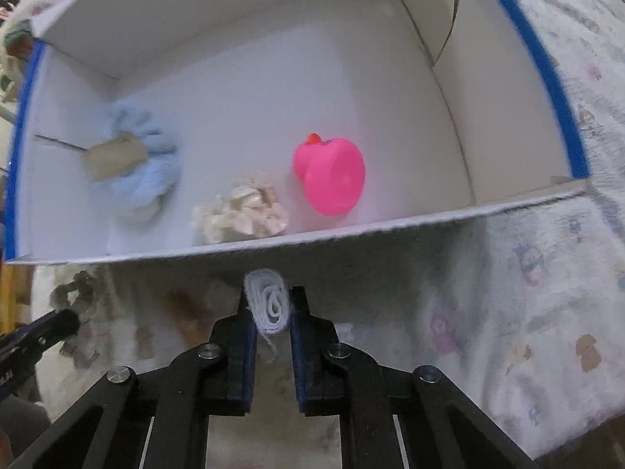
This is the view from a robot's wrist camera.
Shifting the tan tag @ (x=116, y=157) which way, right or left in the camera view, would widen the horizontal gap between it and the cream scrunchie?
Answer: left
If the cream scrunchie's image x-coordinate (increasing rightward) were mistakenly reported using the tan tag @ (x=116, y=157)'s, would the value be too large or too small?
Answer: too small
